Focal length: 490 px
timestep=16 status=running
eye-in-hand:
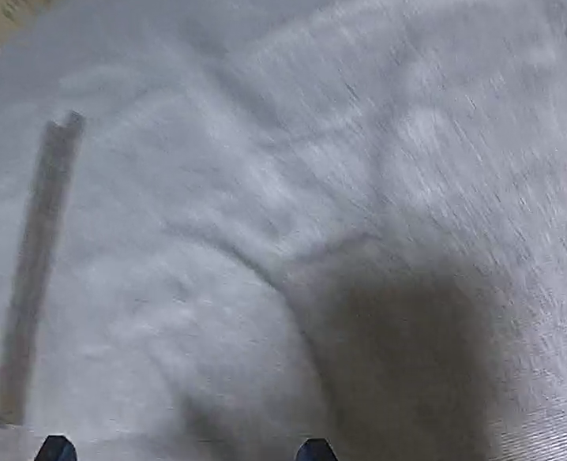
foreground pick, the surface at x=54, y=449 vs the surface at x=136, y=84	The surface at x=54, y=449
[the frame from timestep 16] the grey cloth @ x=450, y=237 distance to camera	7.7 inches
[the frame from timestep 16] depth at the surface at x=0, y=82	18.9 inches
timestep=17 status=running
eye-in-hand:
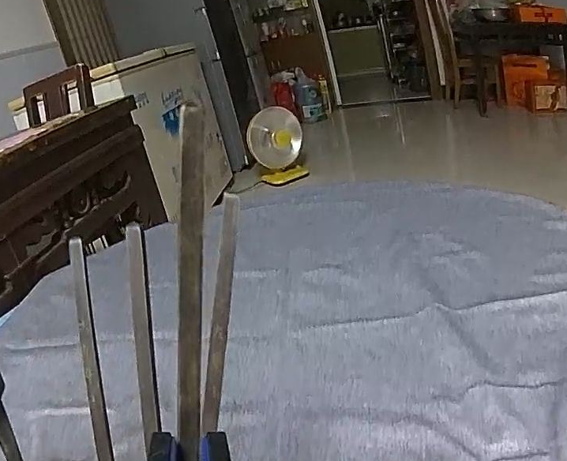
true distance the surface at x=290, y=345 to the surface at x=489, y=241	11.0 inches
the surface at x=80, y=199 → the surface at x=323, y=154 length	100.2 inches
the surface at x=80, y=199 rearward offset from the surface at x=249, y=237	6.6 inches
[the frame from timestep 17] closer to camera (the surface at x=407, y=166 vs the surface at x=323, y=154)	The surface at x=407, y=166
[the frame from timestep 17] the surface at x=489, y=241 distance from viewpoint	21.1 inches
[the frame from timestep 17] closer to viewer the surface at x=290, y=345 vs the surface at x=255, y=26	The surface at x=290, y=345
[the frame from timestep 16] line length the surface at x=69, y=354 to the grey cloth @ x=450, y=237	7.6 inches
